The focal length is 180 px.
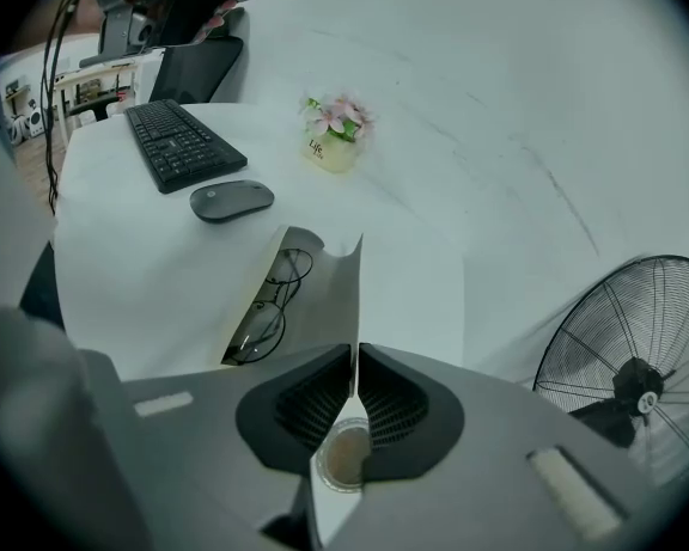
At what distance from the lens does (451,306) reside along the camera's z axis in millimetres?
293

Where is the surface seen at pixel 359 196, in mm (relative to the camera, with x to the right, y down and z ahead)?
(31, -167, 360)

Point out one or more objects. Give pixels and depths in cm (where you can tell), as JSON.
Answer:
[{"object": "black keyboard", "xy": [175, 144]}, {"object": "grey mouse", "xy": [231, 199], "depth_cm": 18.8}]

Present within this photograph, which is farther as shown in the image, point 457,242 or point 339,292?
point 457,242

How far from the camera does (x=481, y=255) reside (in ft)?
1.35

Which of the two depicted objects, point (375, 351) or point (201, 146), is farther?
point (201, 146)

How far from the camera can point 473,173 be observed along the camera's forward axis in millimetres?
323

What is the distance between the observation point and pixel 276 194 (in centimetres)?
25.6

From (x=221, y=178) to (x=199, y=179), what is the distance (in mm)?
35

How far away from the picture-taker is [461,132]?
0.28 meters

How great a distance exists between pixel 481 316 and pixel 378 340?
0.51 meters

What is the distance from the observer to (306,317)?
179 millimetres

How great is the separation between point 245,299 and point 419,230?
0.38 m

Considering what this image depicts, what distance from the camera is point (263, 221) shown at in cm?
21.7

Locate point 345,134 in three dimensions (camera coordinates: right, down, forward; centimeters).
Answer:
(-0.2, -30.3, 32.4)

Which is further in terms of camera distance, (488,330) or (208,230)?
(488,330)

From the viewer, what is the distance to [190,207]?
0.580 ft

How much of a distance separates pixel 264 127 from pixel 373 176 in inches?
13.27
